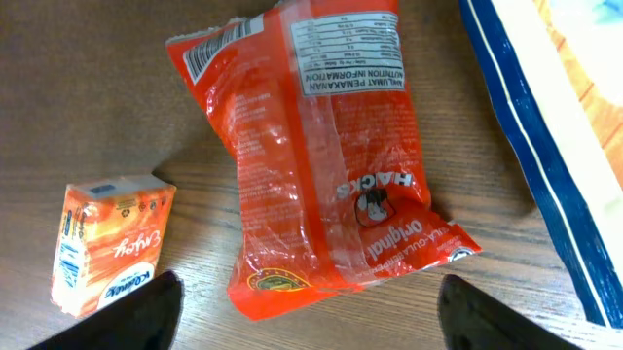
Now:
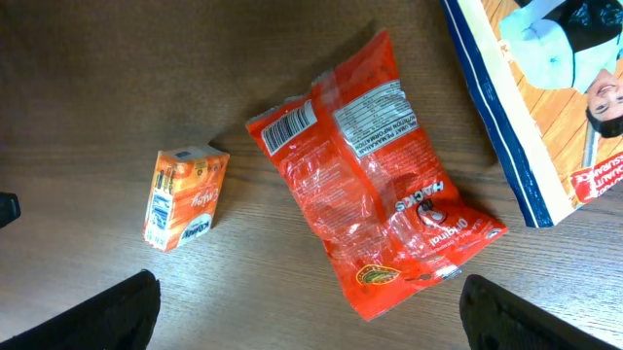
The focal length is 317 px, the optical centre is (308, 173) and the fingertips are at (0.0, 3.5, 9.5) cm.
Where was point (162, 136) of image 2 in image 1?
[100, 161]
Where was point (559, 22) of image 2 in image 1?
out of view
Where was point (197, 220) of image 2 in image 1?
[128, 272]
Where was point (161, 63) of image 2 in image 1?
[98, 72]
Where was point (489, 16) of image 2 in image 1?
out of view
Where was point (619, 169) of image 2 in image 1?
out of view
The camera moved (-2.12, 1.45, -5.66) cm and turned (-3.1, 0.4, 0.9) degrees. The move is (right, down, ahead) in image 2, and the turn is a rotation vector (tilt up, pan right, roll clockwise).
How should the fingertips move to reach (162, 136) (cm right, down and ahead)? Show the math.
Same point in image 1: (100, 161)
Lens distortion: small
With the camera's turn undone = (100, 161) rotated by (3.1, -0.4, -0.9) degrees = (96, 147)
Shift in x = 96 - 162 = -66 px
Pixels from centre = 96 - 308 = -212 px
Depth = (focal length × move right - pixels from centre × move ahead) / shift = (317 × (-2.12) - (-212) × (-5.66)) / (-66) = (-672.04 - 1199.92) / (-66) = -1871.96 / (-66) = 28.4 cm
Right of the camera = (x - centre x) × depth / focal length = (162 - 308) × 28.4 / 317 = -13.1 cm
Down from the camera = (y - centre y) × depth / focal length = (136 - 173) × 28.4 / 317 = -3.3 cm
Offset = (right, down, depth) - fingertips = (-13.1, -3.3, 28.4) - (0.0, 3.5, 9.5) = (-13.1, -6.8, 18.9) cm
Between the fingers? no
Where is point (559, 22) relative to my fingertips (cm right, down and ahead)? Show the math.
Same point in image 1: out of view, so can't triangulate
Depth ≈ 13.2 cm
Right of the camera ≈ 10.6 cm
Down from the camera ≈ -6.4 cm
Offset = (right, down, depth) - fingertips = (10.6, -6.4, 13.2) - (0.0, 3.5, 9.5) = (10.6, -9.9, 3.7) cm
Between the fingers? no
